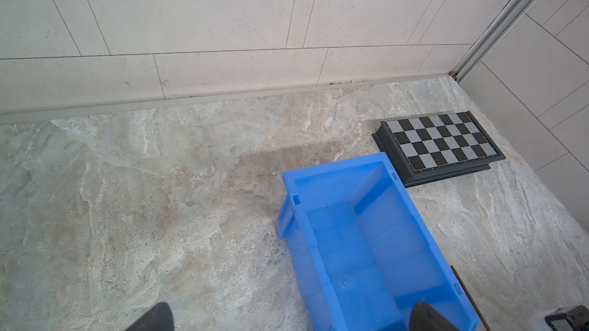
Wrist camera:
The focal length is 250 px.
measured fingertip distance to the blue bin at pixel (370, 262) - 32.4 centimeters
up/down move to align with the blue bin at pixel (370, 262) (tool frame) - down 21.5 centimeters
